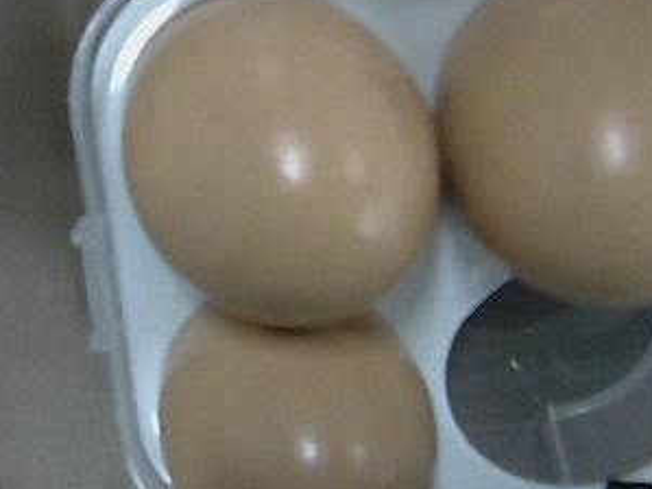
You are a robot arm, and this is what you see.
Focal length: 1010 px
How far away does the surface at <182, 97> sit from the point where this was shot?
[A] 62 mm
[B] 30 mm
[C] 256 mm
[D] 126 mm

[D] 126 mm

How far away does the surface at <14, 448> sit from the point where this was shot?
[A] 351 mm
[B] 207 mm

[B] 207 mm

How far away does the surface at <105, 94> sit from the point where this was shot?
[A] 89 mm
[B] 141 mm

[B] 141 mm

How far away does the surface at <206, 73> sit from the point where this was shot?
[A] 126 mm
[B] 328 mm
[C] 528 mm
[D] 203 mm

[A] 126 mm

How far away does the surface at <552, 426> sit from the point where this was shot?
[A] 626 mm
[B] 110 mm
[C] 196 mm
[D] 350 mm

[C] 196 mm

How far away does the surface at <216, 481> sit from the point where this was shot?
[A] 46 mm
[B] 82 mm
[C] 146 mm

[C] 146 mm

